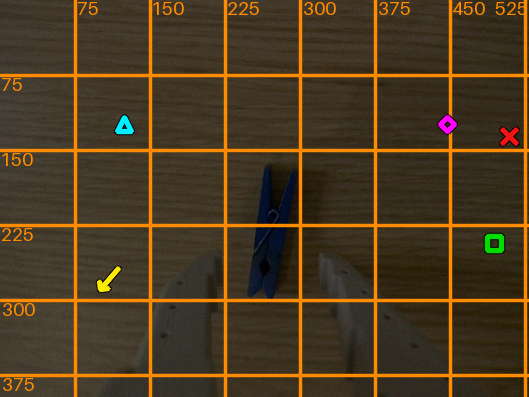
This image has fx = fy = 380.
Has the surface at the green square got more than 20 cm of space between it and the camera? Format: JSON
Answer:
{"result": false}
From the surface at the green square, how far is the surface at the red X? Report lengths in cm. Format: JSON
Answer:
{"result_cm": 4.1}
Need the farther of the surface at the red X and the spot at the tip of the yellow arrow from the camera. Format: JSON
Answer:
{"result": "spot at the tip of the yellow arrow"}
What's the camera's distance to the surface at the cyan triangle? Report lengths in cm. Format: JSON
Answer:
{"result_cm": 12.6}
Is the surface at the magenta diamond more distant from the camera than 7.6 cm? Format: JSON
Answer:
{"result": true}
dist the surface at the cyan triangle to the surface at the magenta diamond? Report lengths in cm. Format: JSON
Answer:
{"result_cm": 11.3}
